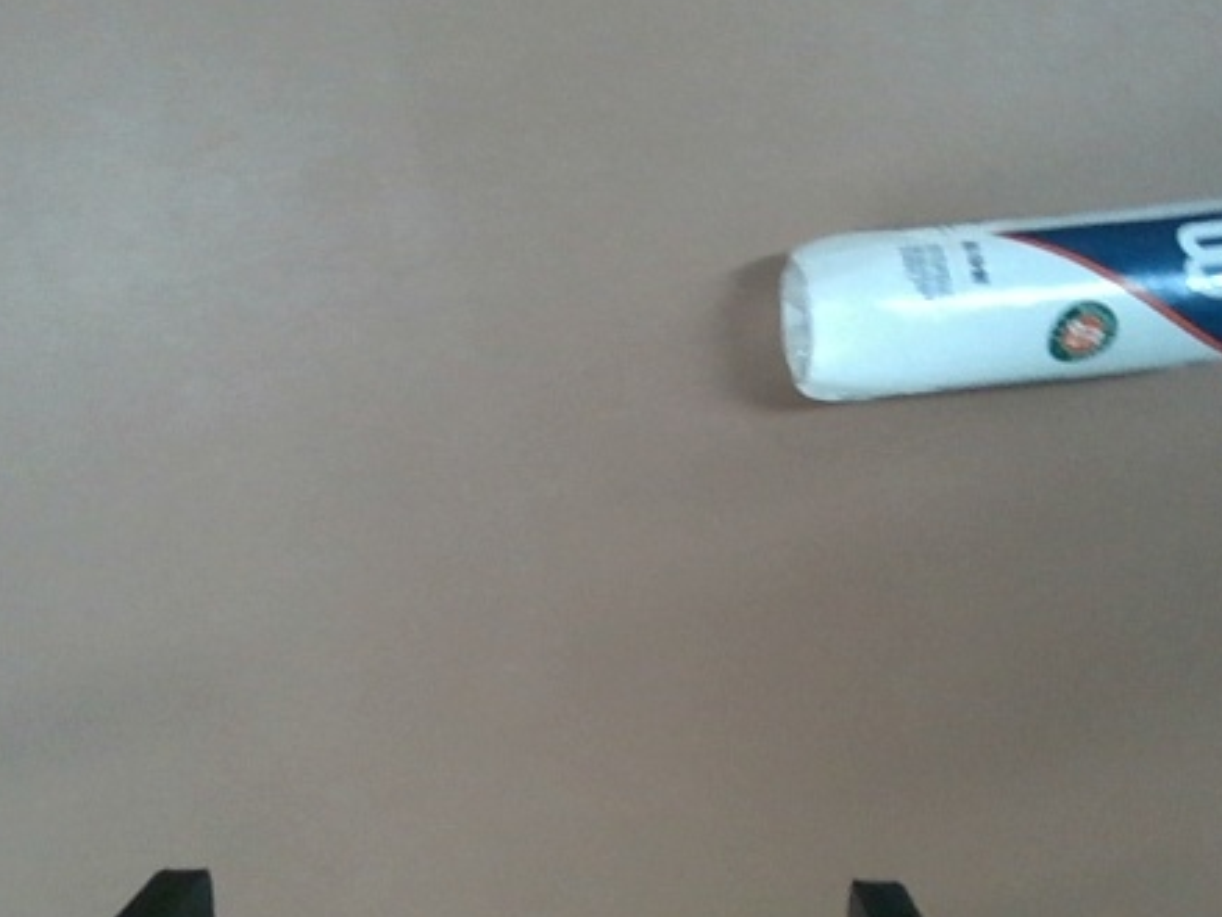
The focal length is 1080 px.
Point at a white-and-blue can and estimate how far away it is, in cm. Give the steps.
Pixel: (1042, 298)
Endpoints: (1033, 224), (1048, 378)
Size in the image = sqrt((1048 - 1033)**2 + (378 - 224)**2) = 155 px
Real size ~ 6.8 cm
Distance = focal length * real size / size in the image = 1080 * 6.8 / 155 = 47.4 cm
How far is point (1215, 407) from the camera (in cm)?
55.6
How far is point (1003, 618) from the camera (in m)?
0.584
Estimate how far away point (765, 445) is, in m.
0.551
